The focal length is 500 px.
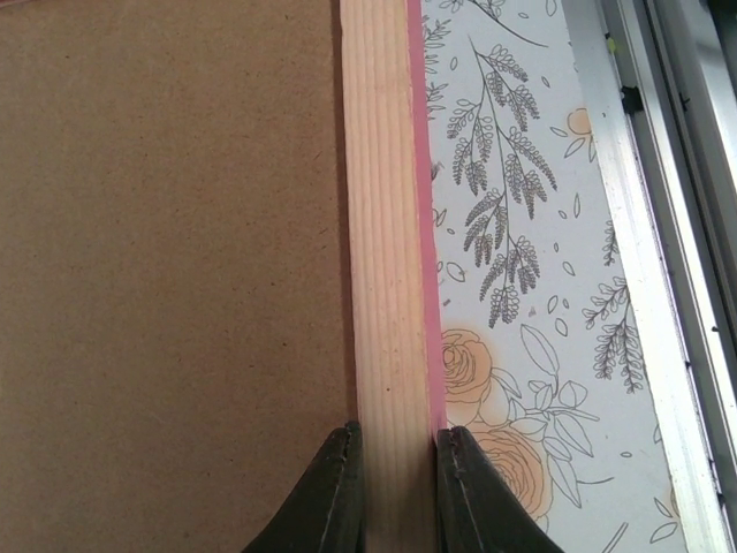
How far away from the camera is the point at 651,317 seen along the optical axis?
0.610 feet

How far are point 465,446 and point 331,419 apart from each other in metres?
0.049

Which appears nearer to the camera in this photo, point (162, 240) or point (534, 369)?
point (162, 240)

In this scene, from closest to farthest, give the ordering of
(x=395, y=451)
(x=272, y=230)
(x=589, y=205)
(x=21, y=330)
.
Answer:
(x=395, y=451) → (x=272, y=230) → (x=21, y=330) → (x=589, y=205)

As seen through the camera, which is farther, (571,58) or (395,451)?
(571,58)

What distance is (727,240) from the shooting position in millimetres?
177

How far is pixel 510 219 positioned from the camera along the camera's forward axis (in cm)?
18.3

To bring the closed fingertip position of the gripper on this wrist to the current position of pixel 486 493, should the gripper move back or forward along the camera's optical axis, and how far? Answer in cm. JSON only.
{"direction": "back", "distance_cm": 3.1}

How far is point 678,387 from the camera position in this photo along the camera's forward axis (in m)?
0.182

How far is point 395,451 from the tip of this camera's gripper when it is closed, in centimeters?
1.7

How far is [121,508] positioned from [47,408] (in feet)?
0.124

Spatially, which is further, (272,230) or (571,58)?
(571,58)

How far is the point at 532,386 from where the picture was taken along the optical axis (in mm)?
172

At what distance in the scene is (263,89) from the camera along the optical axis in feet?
0.442

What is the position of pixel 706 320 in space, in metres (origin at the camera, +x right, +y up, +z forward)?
(0.129, -0.017, 0.183)

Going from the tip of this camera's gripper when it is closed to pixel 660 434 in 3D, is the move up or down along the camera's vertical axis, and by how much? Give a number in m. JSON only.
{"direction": "down", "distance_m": 0.019}

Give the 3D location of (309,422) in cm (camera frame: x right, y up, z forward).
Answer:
(-1.4, -3.5, 12.2)

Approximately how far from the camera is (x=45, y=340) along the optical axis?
15.2cm

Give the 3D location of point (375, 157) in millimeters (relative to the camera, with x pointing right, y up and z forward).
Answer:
(2, 23, 98)

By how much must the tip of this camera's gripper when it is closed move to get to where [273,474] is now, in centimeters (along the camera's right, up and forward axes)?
(-2.9, -1.5, 2.9)

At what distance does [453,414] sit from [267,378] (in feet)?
0.251

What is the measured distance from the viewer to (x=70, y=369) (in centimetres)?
14.8

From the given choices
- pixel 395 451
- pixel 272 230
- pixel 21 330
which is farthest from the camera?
pixel 21 330

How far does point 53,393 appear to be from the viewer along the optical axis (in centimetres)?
14.9

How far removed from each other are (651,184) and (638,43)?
6.0cm

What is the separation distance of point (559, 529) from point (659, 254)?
11.0cm

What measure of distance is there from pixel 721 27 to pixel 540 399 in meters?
0.156
